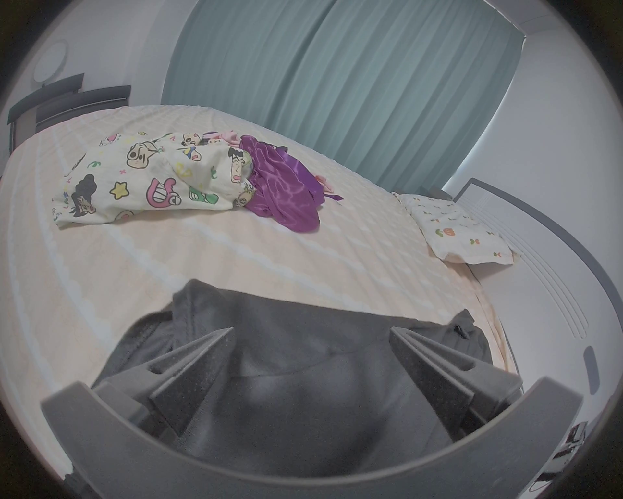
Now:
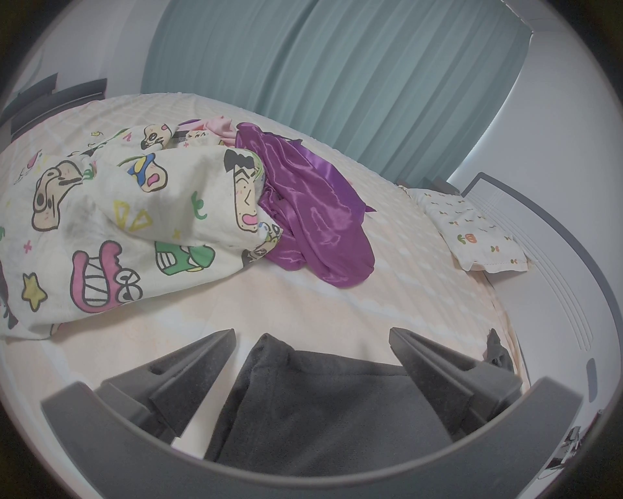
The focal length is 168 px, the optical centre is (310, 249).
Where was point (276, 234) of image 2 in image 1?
[251, 189]
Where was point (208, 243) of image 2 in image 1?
[216, 192]
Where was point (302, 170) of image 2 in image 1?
[278, 163]
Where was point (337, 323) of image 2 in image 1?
[282, 244]
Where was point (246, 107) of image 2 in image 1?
[257, 120]
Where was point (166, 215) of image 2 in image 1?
[198, 173]
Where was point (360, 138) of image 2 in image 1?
[359, 149]
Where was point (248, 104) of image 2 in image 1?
[260, 117]
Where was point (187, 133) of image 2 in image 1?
[209, 139]
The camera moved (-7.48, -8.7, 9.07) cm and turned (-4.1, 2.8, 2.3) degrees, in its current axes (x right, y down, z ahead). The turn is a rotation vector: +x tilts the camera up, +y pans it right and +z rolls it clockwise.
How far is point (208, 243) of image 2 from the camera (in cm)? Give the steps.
In image 1: (216, 192)
Lens distortion: too large to triangulate
Depth by eye ≈ 11.5 cm
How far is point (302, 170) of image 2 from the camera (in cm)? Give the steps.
In image 1: (278, 163)
Lens distortion: too large to triangulate
Depth by eye ≈ 19.0 cm
